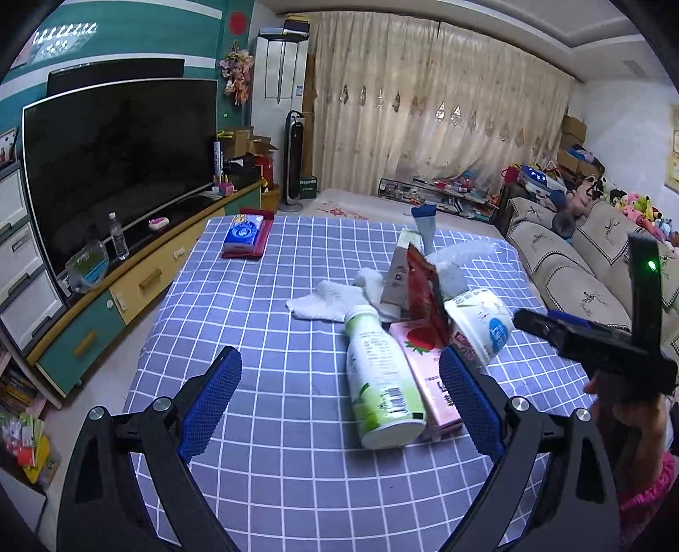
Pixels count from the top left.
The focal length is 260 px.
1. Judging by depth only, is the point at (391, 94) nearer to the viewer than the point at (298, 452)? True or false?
false
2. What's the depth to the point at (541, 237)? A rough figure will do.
5 feet
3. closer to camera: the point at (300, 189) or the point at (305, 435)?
the point at (305, 435)
